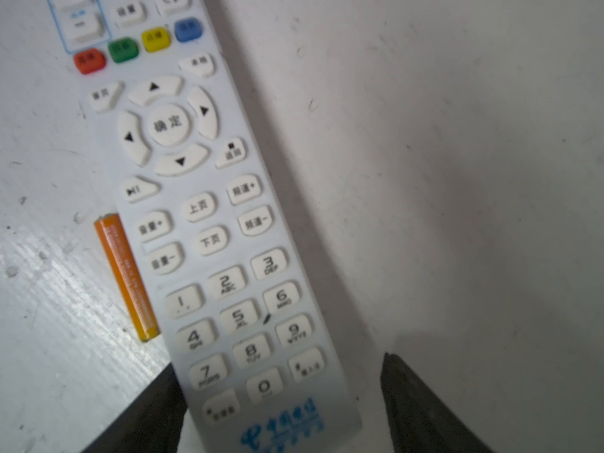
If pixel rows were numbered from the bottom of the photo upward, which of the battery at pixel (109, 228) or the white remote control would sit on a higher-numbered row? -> the battery
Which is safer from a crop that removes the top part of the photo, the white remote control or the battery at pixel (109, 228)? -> the white remote control
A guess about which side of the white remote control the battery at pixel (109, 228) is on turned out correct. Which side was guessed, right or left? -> left
